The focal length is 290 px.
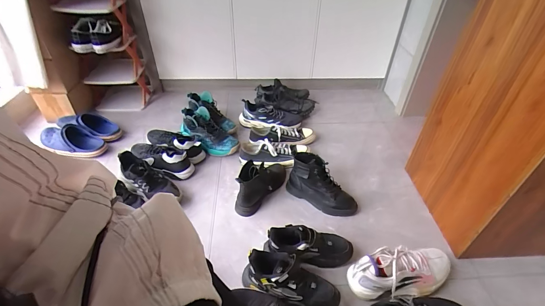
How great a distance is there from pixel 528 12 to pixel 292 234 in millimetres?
784

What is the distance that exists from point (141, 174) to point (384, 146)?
3.337 feet

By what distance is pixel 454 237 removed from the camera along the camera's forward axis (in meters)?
0.913

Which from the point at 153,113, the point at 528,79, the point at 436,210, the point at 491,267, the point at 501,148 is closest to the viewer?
the point at 528,79

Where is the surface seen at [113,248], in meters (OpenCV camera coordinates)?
(-0.139, 0.083, 0.252)

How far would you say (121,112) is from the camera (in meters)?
1.521

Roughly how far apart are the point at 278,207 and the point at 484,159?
2.087 ft

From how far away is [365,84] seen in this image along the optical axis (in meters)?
1.639

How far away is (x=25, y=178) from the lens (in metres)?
0.208

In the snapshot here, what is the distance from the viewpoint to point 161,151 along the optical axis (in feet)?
3.751

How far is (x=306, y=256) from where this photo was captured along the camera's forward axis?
0.826 m

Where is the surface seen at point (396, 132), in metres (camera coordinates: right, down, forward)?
(0.587, -0.099, 1.365)

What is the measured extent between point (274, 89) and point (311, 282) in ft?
3.179

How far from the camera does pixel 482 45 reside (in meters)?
0.775

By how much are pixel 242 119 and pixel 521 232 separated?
3.511ft

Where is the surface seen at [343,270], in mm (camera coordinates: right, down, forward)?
(212, 349, 855)

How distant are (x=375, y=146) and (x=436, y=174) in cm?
32.2

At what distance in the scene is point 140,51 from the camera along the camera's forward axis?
156.3cm

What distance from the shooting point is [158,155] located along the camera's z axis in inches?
44.70

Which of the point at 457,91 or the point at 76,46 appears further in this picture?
the point at 76,46

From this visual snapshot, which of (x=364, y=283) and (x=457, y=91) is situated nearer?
(x=364, y=283)

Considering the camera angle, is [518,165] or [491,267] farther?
[491,267]

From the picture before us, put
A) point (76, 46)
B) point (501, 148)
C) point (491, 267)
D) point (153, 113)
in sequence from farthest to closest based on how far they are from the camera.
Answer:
1. point (153, 113)
2. point (76, 46)
3. point (491, 267)
4. point (501, 148)
